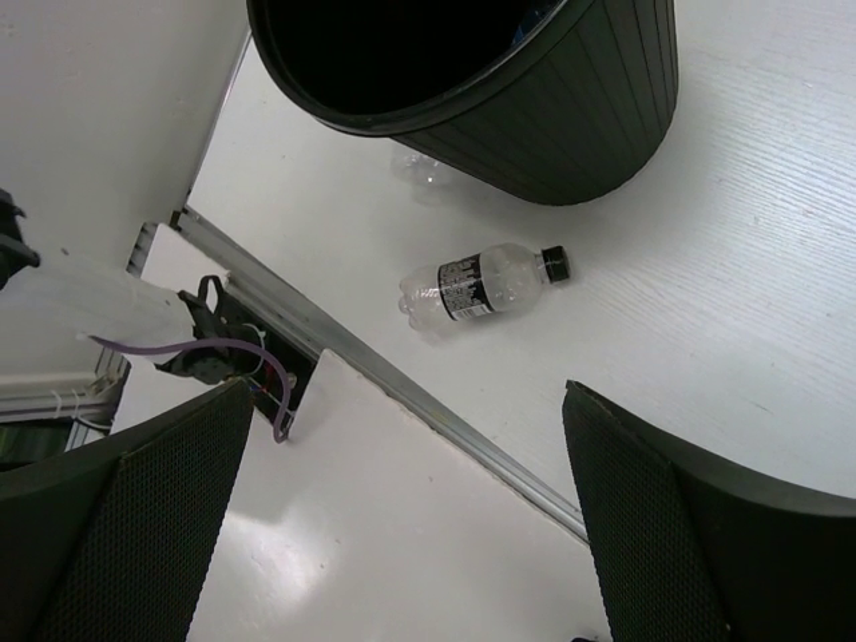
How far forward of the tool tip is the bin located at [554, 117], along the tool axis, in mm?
roughly 194mm

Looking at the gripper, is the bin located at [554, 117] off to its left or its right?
right

